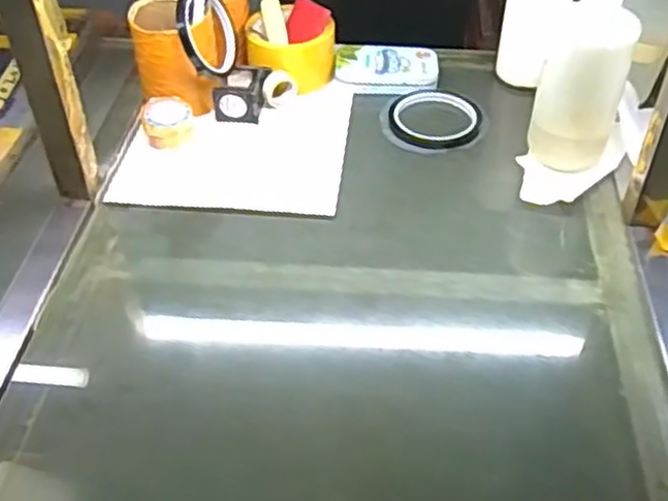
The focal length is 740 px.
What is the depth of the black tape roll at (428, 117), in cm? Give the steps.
Edges: (386, 120), (482, 120)
Actual size ≈ 9.7 cm
Size in pixels = 482 − 386 = 96 px
Depth = focal length × actual size / size in pixels = 740 × 9.7 / 96 = 74.8 cm
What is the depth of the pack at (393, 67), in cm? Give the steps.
Edges: (335, 68), (438, 72)
Actual size ≈ 11.1 cm
Size in pixels = √((438 − 335)² + (72 − 68)²) = 103 px
Depth = focal length × actual size / size in pixels = 740 × 11.1 / 103 = 79.7 cm
